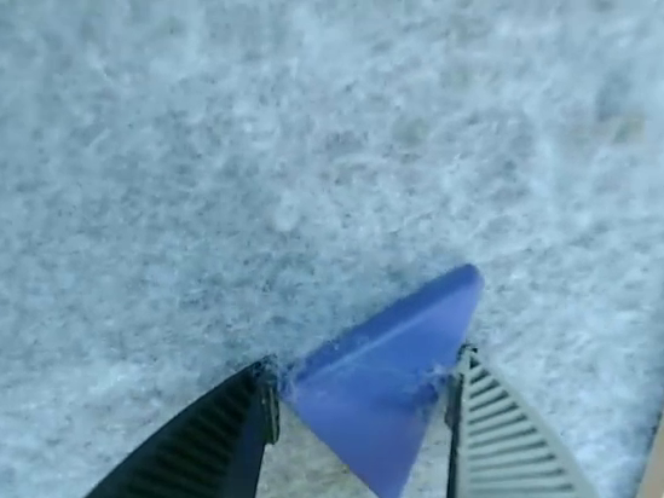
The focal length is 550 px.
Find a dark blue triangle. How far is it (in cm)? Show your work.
Pixel: (363, 392)
Endpoints: (325, 343), (437, 389)
Size in pixels = √((437 - 325)² + (389 - 343)²) = 121 px
True size ≈ 2.5 cm
Distance = focal length × true size / size in pixels = 550 × 2.5 / 121 = 11.4 cm
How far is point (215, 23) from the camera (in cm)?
8.1
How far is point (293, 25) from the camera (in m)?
0.08
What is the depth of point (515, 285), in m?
0.11
